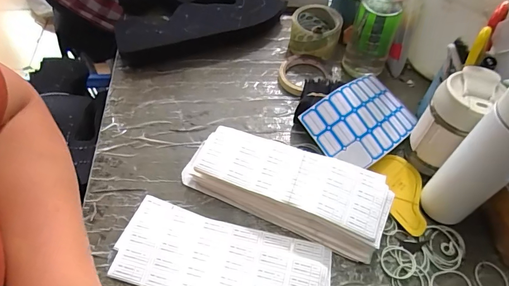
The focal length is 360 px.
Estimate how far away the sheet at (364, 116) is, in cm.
55.6
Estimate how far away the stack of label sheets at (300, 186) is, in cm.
50.1
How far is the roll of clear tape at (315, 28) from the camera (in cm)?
67.8
